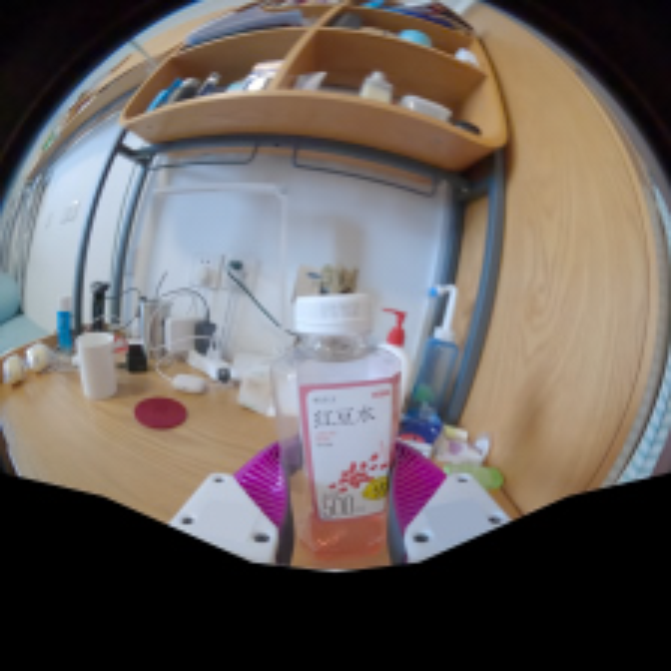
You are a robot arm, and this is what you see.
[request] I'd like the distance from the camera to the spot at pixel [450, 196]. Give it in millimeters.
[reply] 517 mm.
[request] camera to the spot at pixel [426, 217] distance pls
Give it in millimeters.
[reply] 561 mm.
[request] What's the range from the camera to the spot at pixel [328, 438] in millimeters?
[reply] 102 mm.
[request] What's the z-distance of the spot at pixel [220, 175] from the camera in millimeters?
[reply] 514 mm.
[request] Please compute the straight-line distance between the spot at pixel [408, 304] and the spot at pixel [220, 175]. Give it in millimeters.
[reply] 569 mm.
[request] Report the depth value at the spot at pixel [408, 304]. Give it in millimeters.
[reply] 599 mm.
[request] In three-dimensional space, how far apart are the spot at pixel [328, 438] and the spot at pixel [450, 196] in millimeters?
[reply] 621 mm.
